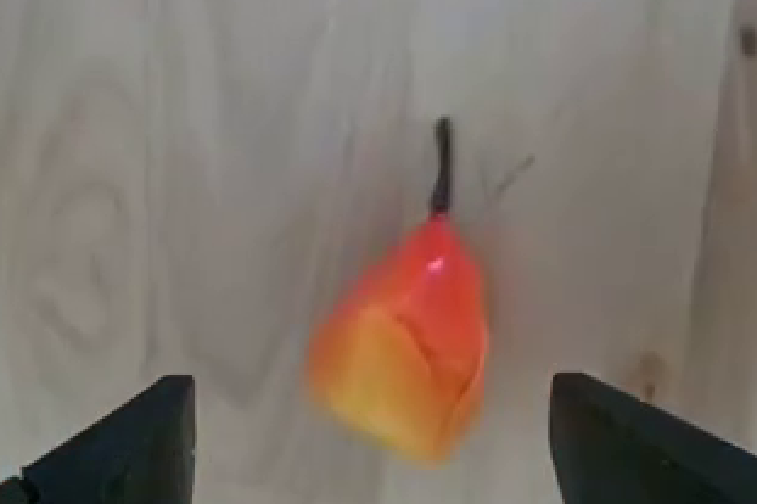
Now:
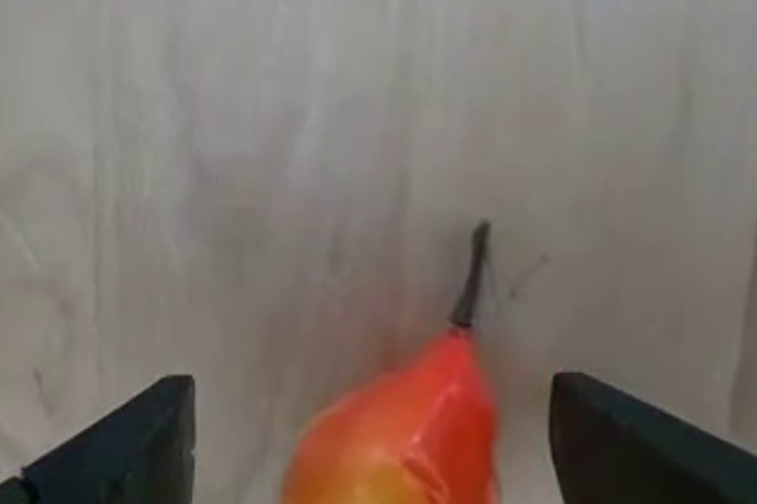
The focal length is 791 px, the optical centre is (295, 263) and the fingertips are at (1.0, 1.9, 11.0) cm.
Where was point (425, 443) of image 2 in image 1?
[419, 311]
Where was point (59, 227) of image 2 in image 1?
[115, 134]
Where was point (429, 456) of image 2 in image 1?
[423, 322]
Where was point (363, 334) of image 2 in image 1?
[371, 222]
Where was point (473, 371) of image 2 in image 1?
[455, 247]
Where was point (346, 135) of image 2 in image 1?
[358, 50]
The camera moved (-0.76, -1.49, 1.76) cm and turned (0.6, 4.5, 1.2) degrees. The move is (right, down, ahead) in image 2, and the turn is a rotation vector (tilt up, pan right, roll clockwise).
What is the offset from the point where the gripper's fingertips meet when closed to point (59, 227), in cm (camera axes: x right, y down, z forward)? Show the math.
Same point in image 1: (115, 134)
Lens distortion: small
Corrected for the turn = (115, 134) rotated by (-0.6, -4.5, -1.2) degrees = (46, 144)
Parallax in y = 144 - 227 = -83 px
Pixels from centre = 144 - 263 = -119 px
Depth = (focal length * move down - pixels from centre * move ahead) / parallax = (791 * (-1.49) - (-119) * 1.76) / (-83) = (-1178.59 - (-209.44)) / (-83) = -969.15 / (-83) = 11.7 cm
Right of the camera = (x - centre x) * depth / focal length = (59 - 295) * 11.7 / 791 = -3.5 cm
Down from the camera = (y - centre y) * depth / focal length = (227 - 263) * 11.7 / 791 = -0.5 cm
From the fingertips = (right, down, depth) - fingertips = (-3.5, -0.5, 11.7) - (1.0, 1.9, 11.0) = (-4.5, -2.4, 0.7) cm
Between the fingers? no
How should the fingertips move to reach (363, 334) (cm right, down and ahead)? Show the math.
Same point in image 1: (371, 222)
Lens distortion: small
Corrected for the turn = (371, 222) rotated by (-0.6, -4.5, -1.2) degrees = (308, 230)
Parallax in y = 230 - 334 = -104 px
Pixels from centre = 230 - 263 = -33 px
Depth = (focal length * move down - pixels from centre * move ahead) / parallax = (791 * (-1.49) - (-33) * 1.76) / (-104) = (-1178.59 - (-58.08)) / (-104) = -1120.51 / (-104) = 10.8 cm
Right of the camera = (x - centre x) * depth / focal length = (363 - 295) * 10.8 / 791 = 0.9 cm
Down from the camera = (y - centre y) * depth / focal length = (334 - 263) * 10.8 / 791 = 1.0 cm
From the fingertips = (right, down, depth) - fingertips = (0.9, 1.0, 10.8) - (1.0, 1.9, 11.0) = (-0.1, -0.9, -0.2) cm
Between the fingers? yes
